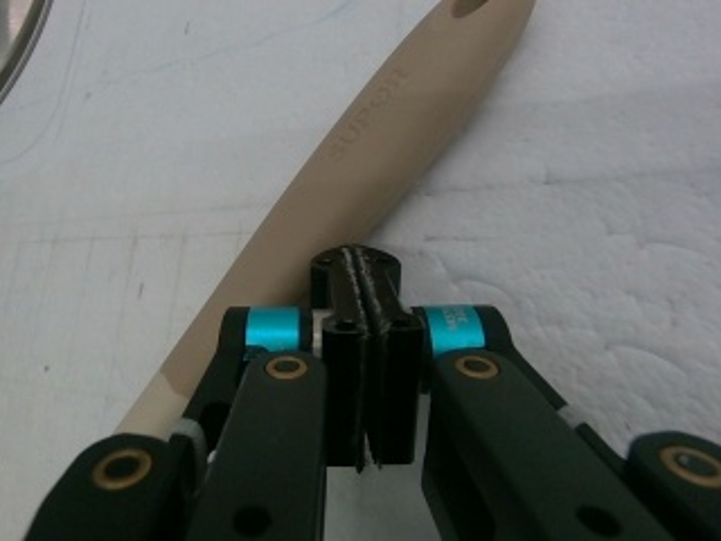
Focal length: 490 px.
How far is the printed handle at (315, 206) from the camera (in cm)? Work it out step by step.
Physical size ≈ 1.8 cm
Edges: (289, 185), (357, 240)
Size in the image = sqrt((357 - 289)^2 + (240 - 185)^2) = 87 px
Distance = focal length * physical size / size in the image = 490 * 1.8 / 87 = 10.1 cm
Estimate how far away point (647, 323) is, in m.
0.085
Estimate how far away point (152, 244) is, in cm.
14.5
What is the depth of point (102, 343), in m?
0.145
